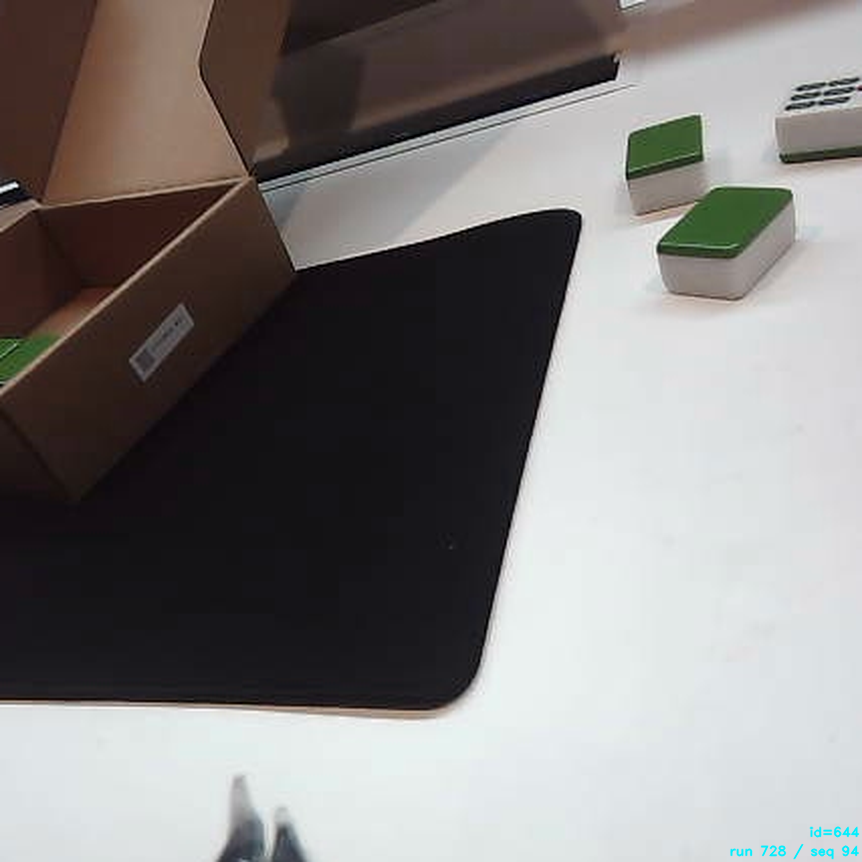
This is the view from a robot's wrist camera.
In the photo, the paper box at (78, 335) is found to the left of the gripper.
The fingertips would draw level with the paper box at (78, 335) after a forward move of 30.7 centimeters.
